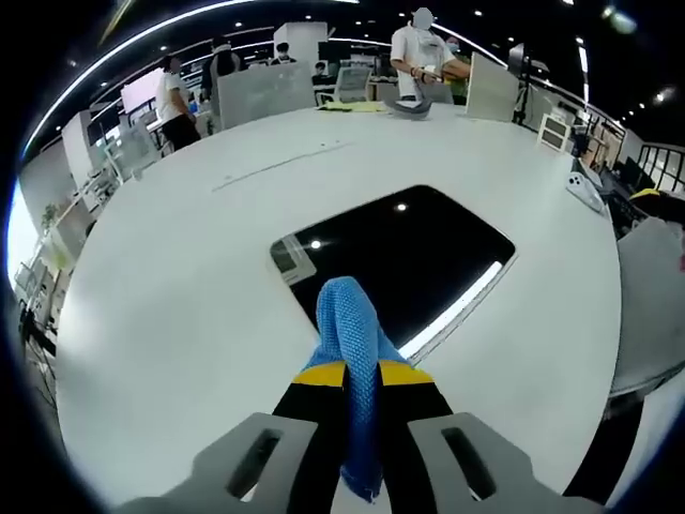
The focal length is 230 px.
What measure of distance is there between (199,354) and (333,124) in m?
0.634

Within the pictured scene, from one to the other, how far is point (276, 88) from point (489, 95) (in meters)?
1.100

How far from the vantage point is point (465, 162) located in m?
0.388

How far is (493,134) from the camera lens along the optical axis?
25.69 inches

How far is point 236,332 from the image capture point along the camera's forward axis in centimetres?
15.7

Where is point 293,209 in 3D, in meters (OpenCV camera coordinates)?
(-0.075, -0.065, 0.265)

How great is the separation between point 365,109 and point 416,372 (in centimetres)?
91.7

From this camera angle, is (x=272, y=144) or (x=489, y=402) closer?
(x=489, y=402)

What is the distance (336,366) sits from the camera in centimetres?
9.4

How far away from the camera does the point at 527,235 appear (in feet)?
0.781

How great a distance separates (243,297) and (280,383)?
0.085 metres

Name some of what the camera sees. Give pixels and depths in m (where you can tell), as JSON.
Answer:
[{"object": "mirror", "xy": [411, 252]}, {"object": "blue cloth", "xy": [348, 327], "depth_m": 0.114}, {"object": "table", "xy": [161, 311]}]

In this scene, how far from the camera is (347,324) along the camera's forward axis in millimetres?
115

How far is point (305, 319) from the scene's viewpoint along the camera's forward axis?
0.547ft

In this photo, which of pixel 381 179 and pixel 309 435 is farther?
pixel 381 179

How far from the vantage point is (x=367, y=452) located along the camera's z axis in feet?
0.245

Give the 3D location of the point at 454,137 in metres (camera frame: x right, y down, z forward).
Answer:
(0.278, -0.349, 0.521)

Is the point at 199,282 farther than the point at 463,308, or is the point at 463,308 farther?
the point at 199,282
